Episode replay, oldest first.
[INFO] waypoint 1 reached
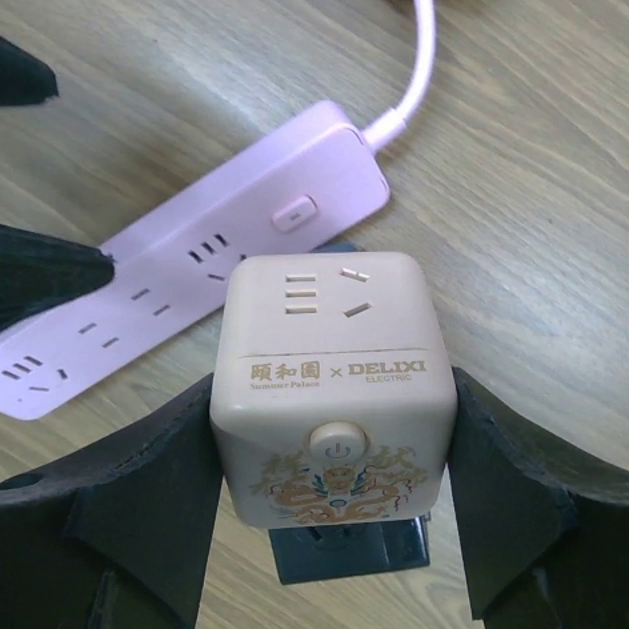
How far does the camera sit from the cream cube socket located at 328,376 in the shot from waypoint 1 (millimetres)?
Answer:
Maybe 118 millimeters.
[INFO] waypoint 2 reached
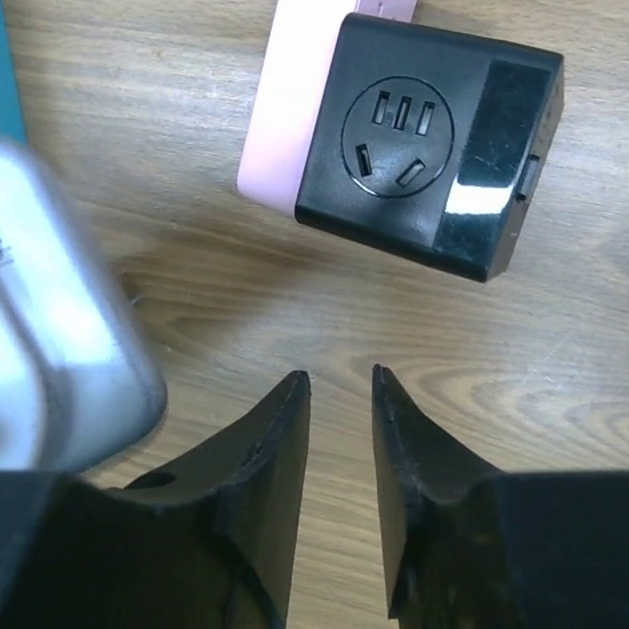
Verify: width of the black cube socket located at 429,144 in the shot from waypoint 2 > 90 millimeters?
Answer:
Nope
